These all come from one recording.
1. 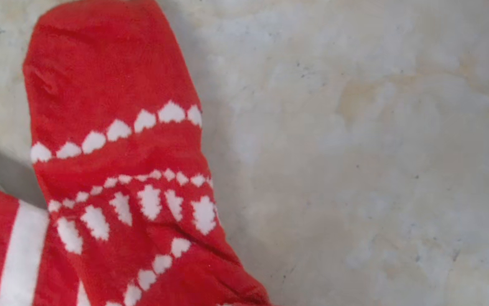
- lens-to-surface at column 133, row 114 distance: 16 centimetres
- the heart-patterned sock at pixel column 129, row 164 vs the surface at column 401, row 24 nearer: the heart-patterned sock at pixel column 129, row 164
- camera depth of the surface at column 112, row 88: 17 centimetres
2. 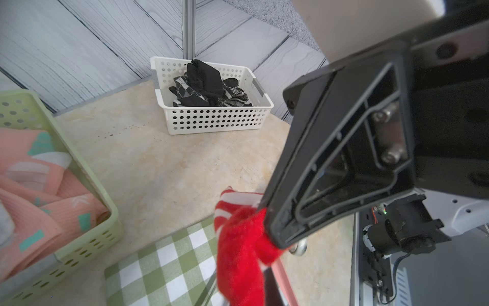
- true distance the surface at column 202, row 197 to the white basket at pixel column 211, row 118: 19 centimetres
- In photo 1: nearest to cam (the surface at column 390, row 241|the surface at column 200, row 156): the surface at column 200, row 156
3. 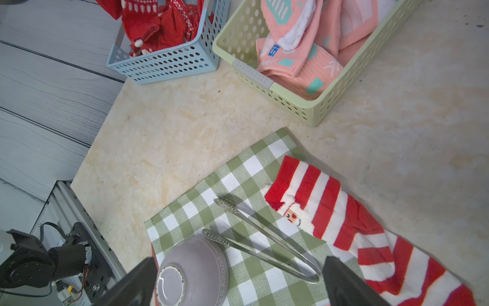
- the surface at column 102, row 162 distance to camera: 49 centimetres
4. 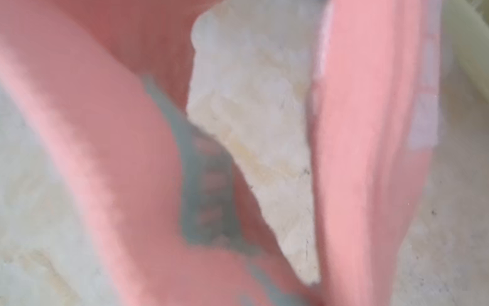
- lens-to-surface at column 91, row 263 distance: 30 centimetres
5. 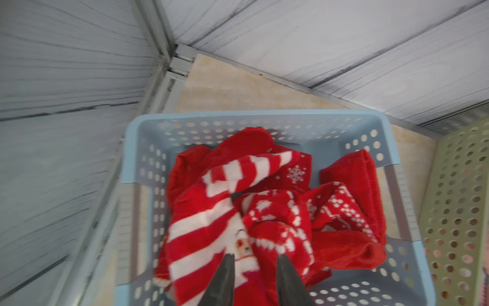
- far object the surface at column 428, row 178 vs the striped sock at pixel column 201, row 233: the surface at column 428, row 178
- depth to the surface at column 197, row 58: 29 centimetres
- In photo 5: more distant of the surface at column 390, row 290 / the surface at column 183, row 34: the surface at column 183, row 34
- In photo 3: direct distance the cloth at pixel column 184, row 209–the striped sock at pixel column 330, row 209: 24 centimetres
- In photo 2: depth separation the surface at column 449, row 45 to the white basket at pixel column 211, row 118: 37 centimetres
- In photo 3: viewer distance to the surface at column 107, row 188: 45 centimetres
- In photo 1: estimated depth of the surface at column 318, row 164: 20 centimetres
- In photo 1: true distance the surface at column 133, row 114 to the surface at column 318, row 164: 9 centimetres
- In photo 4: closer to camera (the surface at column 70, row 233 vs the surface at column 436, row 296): the surface at column 436, row 296
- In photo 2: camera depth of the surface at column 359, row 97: 6 centimetres
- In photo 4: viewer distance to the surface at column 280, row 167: 25 centimetres
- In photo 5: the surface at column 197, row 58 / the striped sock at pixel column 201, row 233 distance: 27 centimetres
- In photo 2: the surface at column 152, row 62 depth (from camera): 44 centimetres
